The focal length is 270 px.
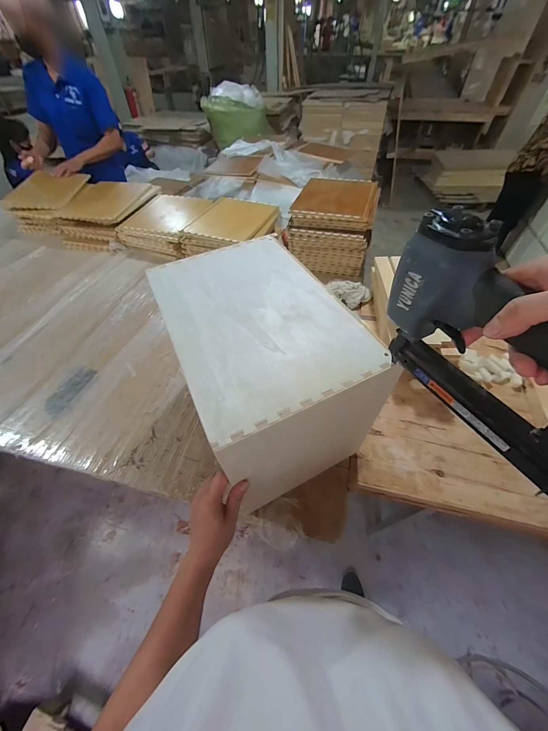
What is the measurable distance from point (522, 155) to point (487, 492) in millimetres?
2335

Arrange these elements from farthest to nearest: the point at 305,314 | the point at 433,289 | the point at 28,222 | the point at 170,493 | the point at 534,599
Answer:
the point at 28,222 > the point at 534,599 > the point at 170,493 > the point at 305,314 > the point at 433,289

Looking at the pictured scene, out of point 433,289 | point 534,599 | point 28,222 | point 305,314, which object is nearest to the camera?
point 433,289

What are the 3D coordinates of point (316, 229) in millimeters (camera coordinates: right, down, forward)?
(150, -480, 966)

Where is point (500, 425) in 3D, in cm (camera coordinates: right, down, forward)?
(20.9, 5.5, 25.3)

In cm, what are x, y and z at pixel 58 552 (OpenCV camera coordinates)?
(-89.6, 77.4, 113.6)

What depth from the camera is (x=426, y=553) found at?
1156 millimetres

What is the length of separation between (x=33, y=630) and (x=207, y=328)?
138.9cm

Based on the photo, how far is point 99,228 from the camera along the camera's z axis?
1200mm

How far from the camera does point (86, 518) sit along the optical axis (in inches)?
48.29

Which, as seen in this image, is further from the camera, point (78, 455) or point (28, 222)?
point (28, 222)

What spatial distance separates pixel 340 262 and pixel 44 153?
1.756m

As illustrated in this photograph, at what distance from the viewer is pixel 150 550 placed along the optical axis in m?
1.178

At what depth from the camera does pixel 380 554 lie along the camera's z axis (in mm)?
1153

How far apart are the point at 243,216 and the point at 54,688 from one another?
178.9cm

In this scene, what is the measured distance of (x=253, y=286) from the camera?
1.571 feet

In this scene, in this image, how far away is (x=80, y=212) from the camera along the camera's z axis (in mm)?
1216

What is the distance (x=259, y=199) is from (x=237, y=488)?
68.22 inches

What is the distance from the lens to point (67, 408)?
708 millimetres

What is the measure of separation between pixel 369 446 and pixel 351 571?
813mm

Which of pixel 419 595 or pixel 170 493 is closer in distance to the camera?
pixel 170 493

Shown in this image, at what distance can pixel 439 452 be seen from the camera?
2.048 ft

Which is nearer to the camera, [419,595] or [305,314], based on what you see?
[305,314]
